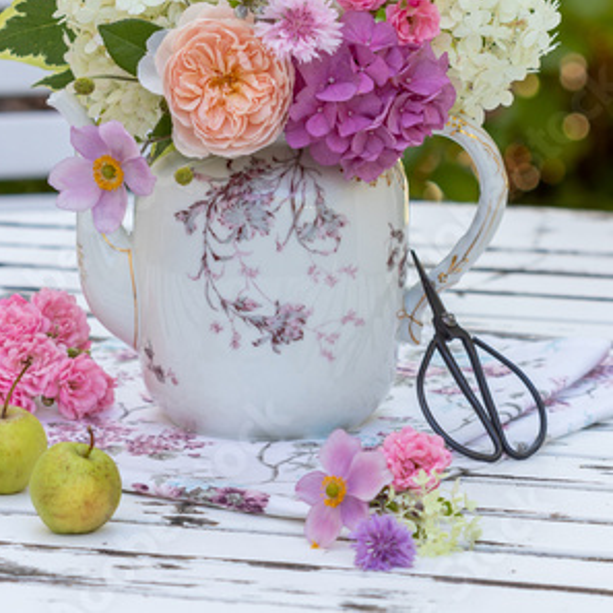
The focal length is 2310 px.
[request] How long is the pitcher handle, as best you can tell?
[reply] Around 4.5 inches.
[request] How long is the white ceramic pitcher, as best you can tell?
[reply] Around 7.8 inches.
